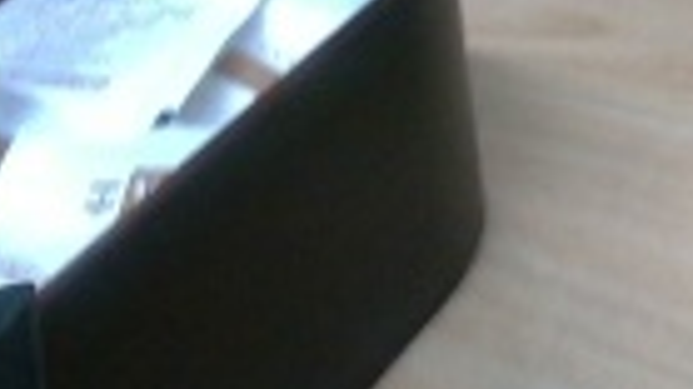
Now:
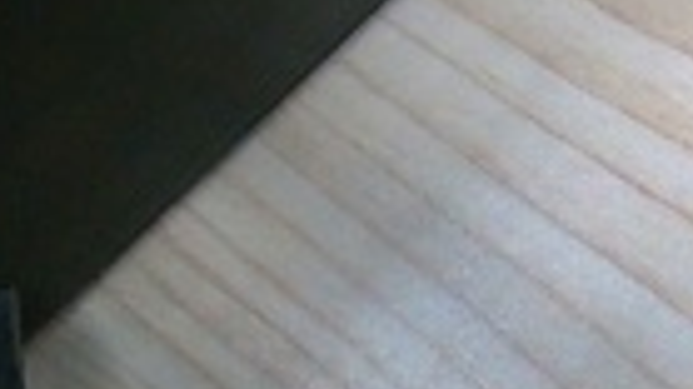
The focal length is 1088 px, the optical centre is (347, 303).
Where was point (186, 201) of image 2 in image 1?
out of view
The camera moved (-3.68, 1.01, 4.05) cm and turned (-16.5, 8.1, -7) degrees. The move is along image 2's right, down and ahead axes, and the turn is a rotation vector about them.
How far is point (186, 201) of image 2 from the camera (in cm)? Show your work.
In image 1: out of view, so can't triangulate
Depth by eye ≈ 11.7 cm
